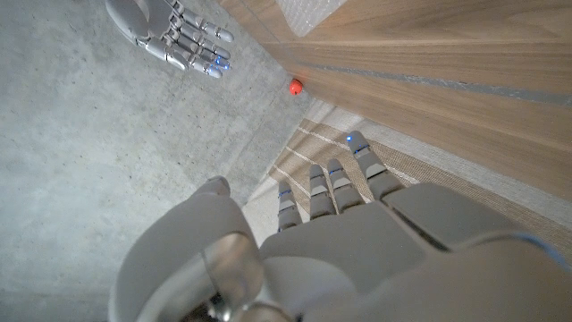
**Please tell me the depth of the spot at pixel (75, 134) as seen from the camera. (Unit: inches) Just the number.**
27.0

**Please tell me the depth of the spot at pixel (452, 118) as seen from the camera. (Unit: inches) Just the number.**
13.8

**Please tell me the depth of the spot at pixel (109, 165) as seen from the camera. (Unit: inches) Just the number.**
29.9

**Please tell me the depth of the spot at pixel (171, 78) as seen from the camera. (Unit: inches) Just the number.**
28.9

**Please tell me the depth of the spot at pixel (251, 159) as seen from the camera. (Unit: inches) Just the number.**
39.1

